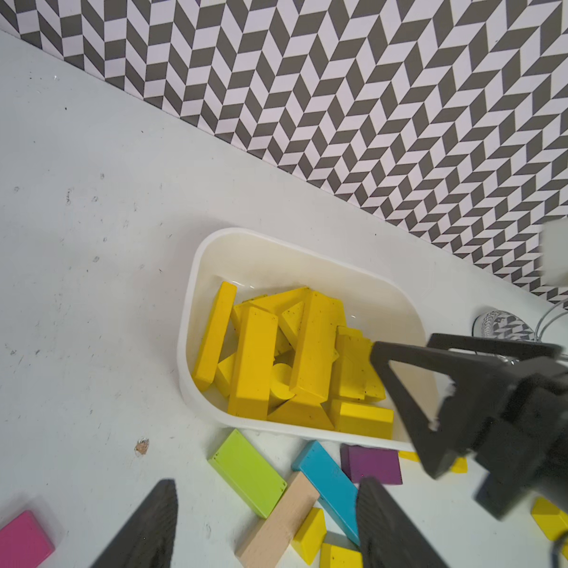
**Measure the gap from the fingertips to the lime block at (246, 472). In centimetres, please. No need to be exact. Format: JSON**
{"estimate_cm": 18}

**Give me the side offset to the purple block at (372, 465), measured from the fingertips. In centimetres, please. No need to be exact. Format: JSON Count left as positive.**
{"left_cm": -12}

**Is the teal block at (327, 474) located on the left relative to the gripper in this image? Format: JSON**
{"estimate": false}

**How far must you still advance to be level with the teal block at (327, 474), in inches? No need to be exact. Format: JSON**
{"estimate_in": 5}

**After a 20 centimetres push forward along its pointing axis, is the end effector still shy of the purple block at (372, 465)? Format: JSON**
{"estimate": false}

